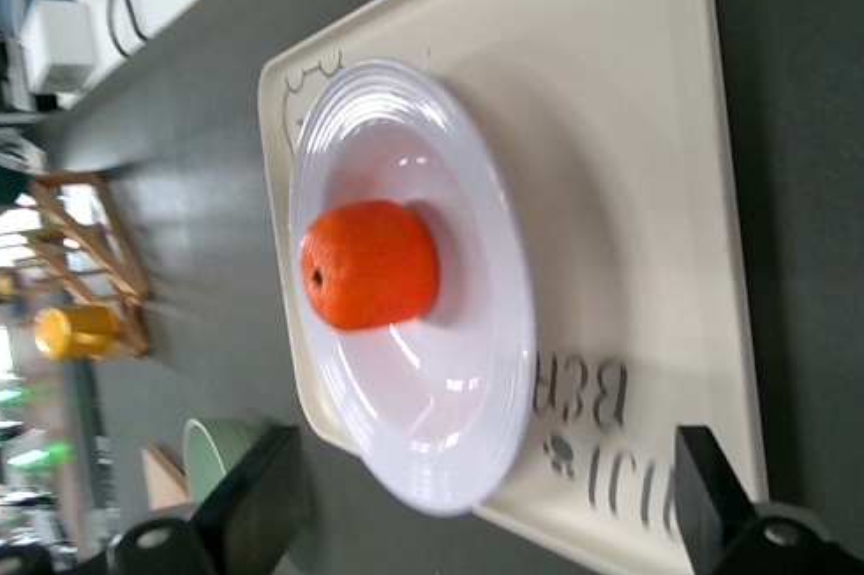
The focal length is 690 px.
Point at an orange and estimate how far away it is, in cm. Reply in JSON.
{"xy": [367, 254], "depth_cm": 32.6}
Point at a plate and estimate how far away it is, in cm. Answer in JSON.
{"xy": [431, 390], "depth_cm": 37.0}
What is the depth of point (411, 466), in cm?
34.6
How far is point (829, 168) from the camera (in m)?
0.20
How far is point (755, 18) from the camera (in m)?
0.21
